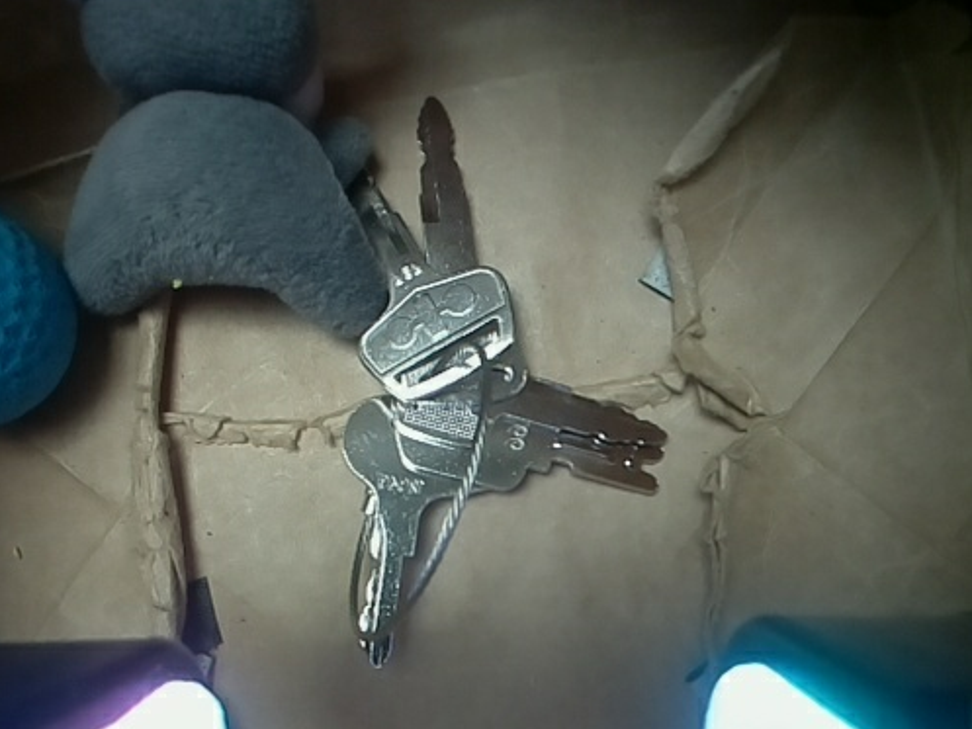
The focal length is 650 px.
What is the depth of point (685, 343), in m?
0.12
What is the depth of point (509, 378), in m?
0.12
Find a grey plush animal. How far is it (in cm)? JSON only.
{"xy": [214, 184], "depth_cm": 9.6}
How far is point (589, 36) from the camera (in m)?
0.12
